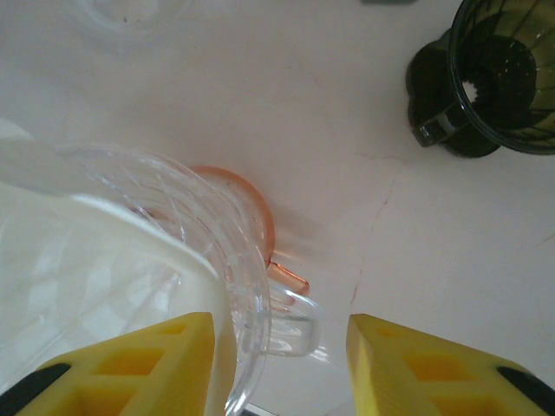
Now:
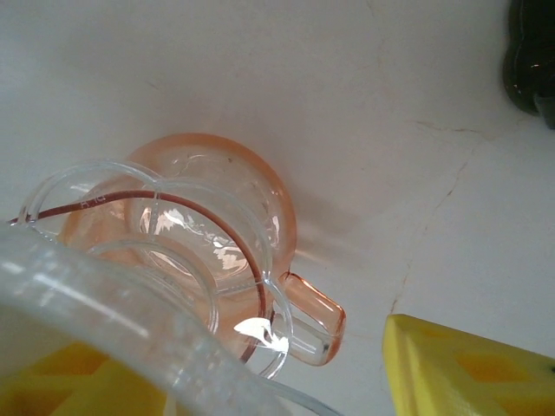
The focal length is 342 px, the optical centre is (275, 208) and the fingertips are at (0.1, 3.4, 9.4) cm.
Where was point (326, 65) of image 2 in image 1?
[289, 119]
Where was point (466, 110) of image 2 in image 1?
[388, 143]
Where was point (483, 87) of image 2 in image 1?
[397, 128]
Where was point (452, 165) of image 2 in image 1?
[384, 182]
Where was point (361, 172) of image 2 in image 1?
[320, 191]
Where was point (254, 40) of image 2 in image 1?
[241, 105]
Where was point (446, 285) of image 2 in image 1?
[393, 274]
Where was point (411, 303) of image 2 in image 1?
[368, 290]
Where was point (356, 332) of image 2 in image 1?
[328, 316]
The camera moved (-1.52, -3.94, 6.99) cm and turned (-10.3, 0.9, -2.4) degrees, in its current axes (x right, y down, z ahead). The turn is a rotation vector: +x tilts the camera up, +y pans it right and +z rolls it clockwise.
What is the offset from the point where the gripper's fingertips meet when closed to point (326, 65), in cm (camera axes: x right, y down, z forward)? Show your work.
Match in image 1: (289, 119)
Lens distortion: small
Corrected for the turn = (289, 119) rotated by (10.3, -0.9, 2.4) degrees = (290, 50)
Disparity in x = 290 - 326 = -36 px
Pixels from centre = 290 - 275 = 15 px
Depth = (focal length × move right - pixels from centre × move ahead) / disparity = (342 × (-1.52) - 15 × 6.99) / (-36) = (-519.84 - 104.85) / (-36) = -624.69 / (-36) = 17.4 cm
Right of the camera = (x - centre x) × depth / focal length = (326 - 275) × 17.4 / 342 = 2.6 cm
Down from the camera = (y - centre y) × depth / focal length = (65 - 208) × 17.4 / 342 = -7.3 cm
From the fingertips = (right, down, depth) - fingertips = (2.6, -7.3, 17.4) - (0.1, 3.4, 9.4) = (2.5, -10.7, 8.0) cm
If I closed now, would that point be between the fingertips? no
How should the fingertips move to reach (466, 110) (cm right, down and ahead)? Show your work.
Match in image 1: (388, 143)
Lens distortion: small
Corrected for the turn = (388, 143) rotated by (10.3, -0.9, 2.4) degrees = (392, 82)
Disparity in x = 392 - 466 = -74 px
Pixels from centre = 392 - 275 = 117 px
Depth = (focal length × move right - pixels from centre × move ahead) / disparity = (342 × (-1.52) - 117 × 6.99) / (-74) = (-519.84 - 817.83) / (-74) = -1337.67 / (-74) = 18.1 cm
Right of the camera = (x - centre x) × depth / focal length = (466 - 275) × 18.1 / 342 = 10.1 cm
Down from the camera = (y - centre y) × depth / focal length = (110 - 208) × 18.1 / 342 = -5.2 cm
From the fingertips = (right, down, depth) - fingertips = (10.1, -5.2, 18.1) - (0.1, 3.4, 9.4) = (10.0, -8.6, 8.7) cm
If I closed now, would that point be between the fingertips? no
